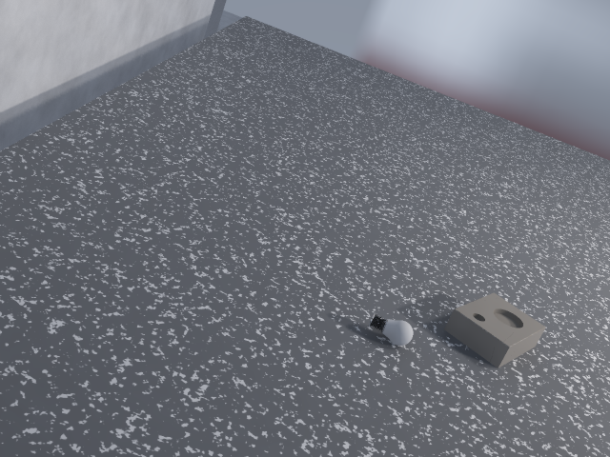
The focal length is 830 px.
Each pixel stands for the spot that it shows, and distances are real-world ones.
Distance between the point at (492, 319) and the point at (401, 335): 102 mm
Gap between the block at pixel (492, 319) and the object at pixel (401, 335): 56 mm
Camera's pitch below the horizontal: 24°
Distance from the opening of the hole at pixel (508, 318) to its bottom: 5 mm
